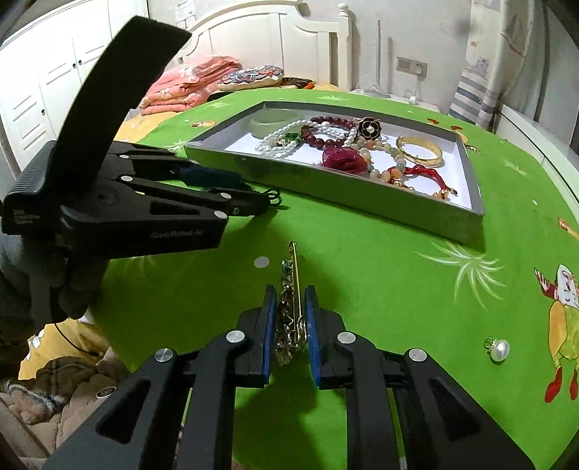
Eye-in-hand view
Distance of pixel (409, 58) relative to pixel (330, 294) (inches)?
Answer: They're about 54.8 in apart.
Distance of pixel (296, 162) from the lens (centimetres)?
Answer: Close to 17.3 cm.
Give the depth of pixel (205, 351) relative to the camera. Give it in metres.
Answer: The camera is 0.065 m from pixel (205, 351).
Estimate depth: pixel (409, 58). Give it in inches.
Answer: 33.8 in or so.
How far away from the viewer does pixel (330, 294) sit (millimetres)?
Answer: 131 mm from the camera.
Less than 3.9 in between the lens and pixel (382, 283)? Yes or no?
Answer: no
